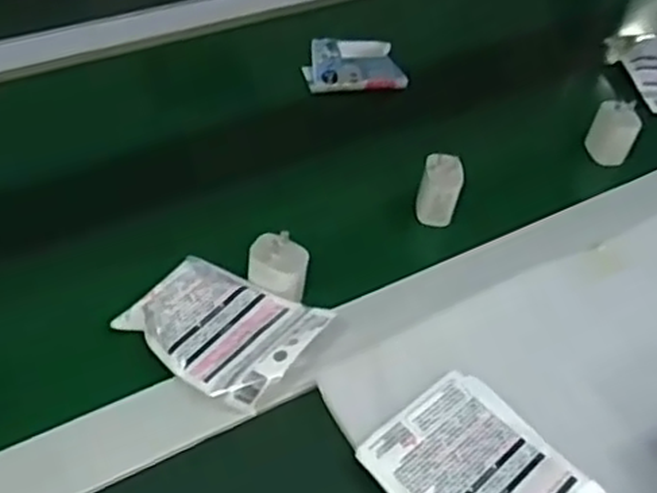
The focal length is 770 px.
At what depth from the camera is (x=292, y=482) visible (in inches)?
18.78

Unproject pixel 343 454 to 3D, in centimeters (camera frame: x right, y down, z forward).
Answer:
(0.7, 12.8, 48.5)

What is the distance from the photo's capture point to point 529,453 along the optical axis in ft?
1.64

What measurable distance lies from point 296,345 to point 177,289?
0.323 ft

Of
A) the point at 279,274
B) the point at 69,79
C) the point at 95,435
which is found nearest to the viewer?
the point at 95,435

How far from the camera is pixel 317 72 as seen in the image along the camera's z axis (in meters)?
0.79

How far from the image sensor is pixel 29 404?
23.28 inches

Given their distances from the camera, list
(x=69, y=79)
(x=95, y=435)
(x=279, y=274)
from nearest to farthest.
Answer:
(x=95, y=435) < (x=279, y=274) < (x=69, y=79)

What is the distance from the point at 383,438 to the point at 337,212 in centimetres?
34.5

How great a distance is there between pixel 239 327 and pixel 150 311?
6.3 cm

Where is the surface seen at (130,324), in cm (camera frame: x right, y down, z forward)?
(-14.1, 5.5, 53.5)

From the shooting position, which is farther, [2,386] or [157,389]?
[2,386]

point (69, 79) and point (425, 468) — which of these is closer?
point (425, 468)

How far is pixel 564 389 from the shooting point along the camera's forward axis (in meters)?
0.56

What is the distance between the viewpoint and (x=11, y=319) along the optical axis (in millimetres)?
588

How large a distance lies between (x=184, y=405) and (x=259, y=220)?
0.35m

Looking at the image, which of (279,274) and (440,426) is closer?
(440,426)

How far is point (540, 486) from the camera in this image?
483 mm

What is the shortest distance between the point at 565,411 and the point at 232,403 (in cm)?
23.0

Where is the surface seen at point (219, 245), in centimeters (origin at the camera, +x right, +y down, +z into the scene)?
(-11.7, -0.2, 80.1)

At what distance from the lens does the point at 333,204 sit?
796 millimetres

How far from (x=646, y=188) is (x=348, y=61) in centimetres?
31.3

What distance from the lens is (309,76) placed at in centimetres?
78.9
